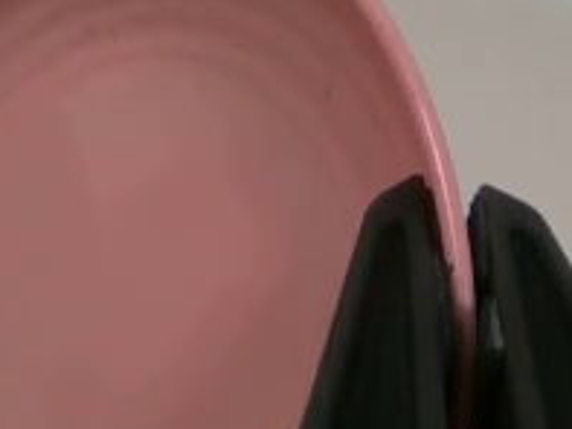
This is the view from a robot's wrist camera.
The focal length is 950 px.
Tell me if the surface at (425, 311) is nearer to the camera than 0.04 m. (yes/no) No.
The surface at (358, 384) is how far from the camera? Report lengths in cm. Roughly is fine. 9
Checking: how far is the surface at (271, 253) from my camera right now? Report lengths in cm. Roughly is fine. 15
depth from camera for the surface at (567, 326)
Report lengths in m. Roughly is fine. 0.10
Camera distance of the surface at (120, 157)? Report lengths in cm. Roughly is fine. 17
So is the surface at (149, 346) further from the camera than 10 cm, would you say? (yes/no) Yes.
